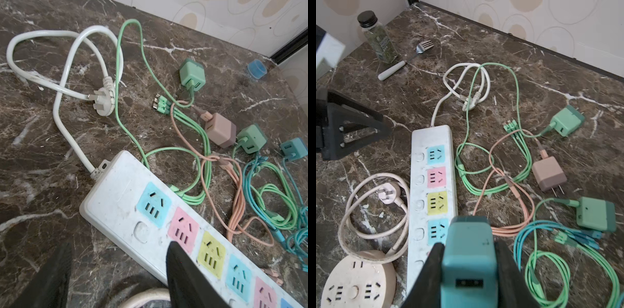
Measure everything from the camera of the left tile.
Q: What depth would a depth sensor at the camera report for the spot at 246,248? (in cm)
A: Approx. 28.4 cm.
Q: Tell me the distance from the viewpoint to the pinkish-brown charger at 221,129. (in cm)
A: Approx. 31.6 cm.
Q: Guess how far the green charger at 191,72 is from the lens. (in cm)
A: Approx. 33.0 cm.
